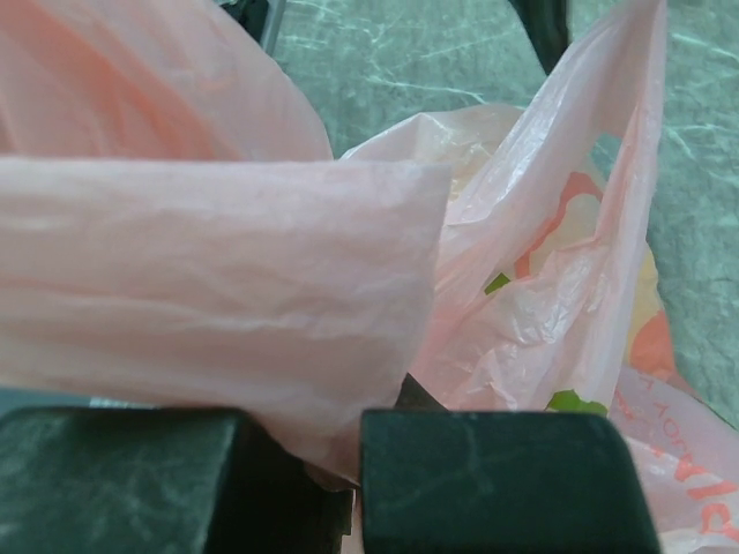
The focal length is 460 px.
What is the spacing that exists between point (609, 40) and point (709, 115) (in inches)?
9.55

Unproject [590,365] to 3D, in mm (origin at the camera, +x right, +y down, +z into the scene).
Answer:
(70, 30, 149)

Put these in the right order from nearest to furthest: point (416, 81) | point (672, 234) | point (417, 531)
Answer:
1. point (417, 531)
2. point (672, 234)
3. point (416, 81)

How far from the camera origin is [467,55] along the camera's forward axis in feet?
1.294

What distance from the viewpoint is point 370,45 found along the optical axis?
43.9cm

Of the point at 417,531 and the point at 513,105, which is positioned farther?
the point at 513,105

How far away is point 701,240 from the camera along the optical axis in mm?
282

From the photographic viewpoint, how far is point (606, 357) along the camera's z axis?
0.148 meters

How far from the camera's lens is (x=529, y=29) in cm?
15.2

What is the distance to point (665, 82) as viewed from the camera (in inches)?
12.80

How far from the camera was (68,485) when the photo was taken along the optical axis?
0.031 m

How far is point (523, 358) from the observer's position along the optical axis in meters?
0.157

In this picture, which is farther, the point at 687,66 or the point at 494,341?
the point at 687,66

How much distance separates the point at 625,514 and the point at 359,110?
0.420 m

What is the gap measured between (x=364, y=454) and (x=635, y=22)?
0.147 metres

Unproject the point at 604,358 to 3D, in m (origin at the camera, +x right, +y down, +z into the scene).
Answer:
(0.074, 0.027, 0.148)

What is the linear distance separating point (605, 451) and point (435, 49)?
43.7cm

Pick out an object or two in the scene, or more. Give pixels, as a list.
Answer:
- pink film (232, 290)
